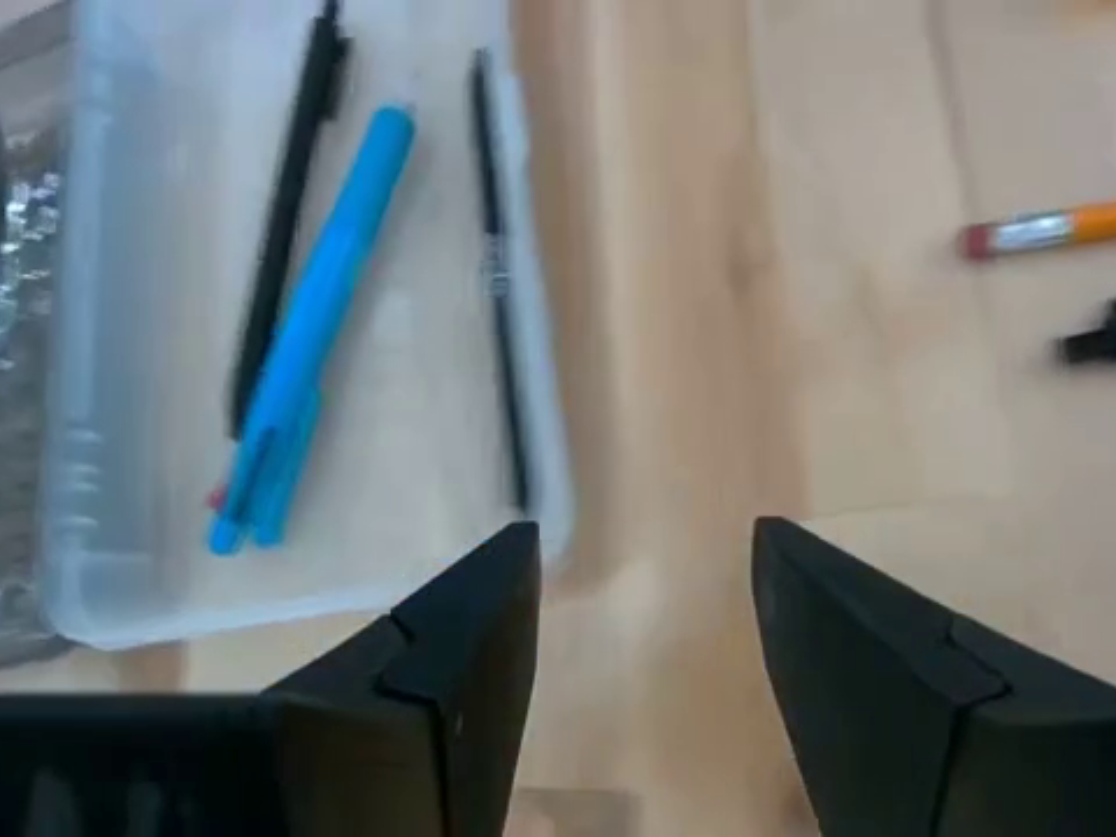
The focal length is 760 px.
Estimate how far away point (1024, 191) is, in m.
0.172
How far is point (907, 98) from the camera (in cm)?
18.6
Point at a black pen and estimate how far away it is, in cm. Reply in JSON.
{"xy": [496, 245], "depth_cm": 21.2}
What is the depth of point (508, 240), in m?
0.210
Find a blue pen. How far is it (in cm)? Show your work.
Position in the image: (275, 445)
Edge pixels: (243, 540), (386, 107)
Apparent span = √((386 - 243)² + (540 - 107)²) = 456 px
Real span ≈ 12.8 cm
Depth = focal length · real span / apparent span = 760 · 12.8 / 456 = 21.3 cm
